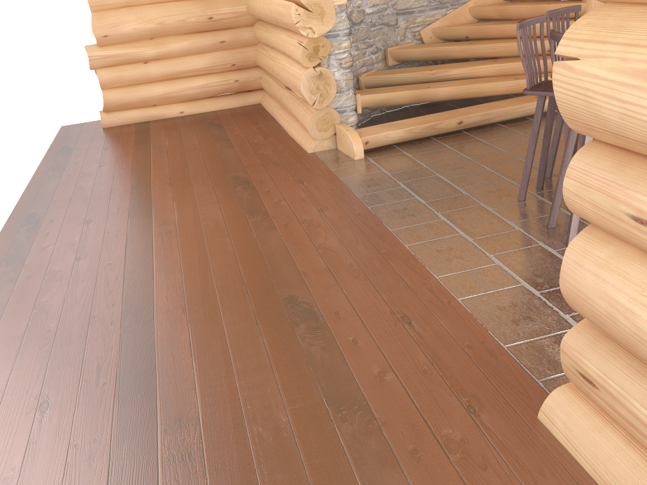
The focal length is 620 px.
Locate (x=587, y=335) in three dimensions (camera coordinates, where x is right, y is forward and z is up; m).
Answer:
(1.04, 2.43, -0.36)

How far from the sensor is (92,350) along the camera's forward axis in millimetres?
3522

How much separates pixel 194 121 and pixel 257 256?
481 cm

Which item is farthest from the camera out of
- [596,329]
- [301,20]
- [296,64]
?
[296,64]

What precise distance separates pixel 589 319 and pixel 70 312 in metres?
3.09

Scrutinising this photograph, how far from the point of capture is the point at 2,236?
536 centimetres

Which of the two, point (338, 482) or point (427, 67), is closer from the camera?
point (338, 482)

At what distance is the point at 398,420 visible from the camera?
107 inches

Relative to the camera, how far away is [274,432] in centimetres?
274

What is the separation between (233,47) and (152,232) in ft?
15.8

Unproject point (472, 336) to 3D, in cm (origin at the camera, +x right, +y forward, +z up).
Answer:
(78, 324, -49)

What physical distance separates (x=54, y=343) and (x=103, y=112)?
6.04 metres

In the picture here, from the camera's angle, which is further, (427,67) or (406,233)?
(427,67)

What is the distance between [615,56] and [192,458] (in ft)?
7.24

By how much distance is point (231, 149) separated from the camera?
715cm

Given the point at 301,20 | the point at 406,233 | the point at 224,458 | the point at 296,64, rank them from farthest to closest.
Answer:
the point at 296,64 → the point at 301,20 → the point at 406,233 → the point at 224,458

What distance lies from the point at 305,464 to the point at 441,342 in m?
1.04

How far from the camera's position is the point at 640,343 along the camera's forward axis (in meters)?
2.01

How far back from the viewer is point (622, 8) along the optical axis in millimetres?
2000

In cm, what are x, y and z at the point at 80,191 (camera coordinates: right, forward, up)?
(-248, 632, 52)

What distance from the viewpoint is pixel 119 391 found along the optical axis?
3137mm

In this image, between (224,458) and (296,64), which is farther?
(296,64)

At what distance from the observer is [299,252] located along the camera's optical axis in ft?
14.5
